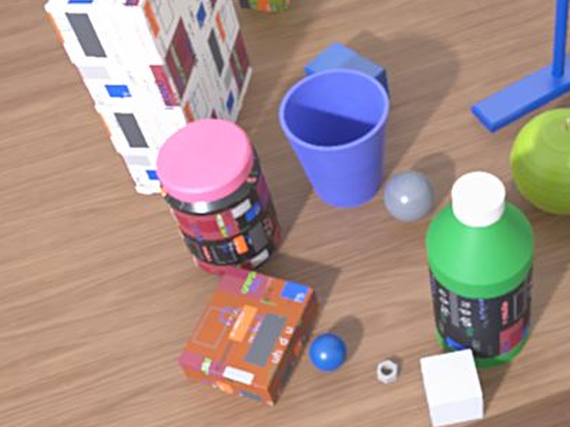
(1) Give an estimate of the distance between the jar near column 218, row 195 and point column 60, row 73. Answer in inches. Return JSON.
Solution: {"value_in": 13.0}
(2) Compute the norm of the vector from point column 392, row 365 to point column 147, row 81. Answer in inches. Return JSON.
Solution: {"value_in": 10.5}
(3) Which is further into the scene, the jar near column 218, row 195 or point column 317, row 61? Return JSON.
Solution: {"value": "point column 317, row 61"}
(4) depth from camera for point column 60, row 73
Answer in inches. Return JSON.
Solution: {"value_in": 35.0}
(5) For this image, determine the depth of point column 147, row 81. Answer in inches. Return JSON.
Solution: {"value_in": 26.0}
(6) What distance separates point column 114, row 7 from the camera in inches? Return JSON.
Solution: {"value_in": 23.9}
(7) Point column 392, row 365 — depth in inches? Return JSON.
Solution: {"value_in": 25.0}
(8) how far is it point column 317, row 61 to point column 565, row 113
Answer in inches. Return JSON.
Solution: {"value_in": 9.0}
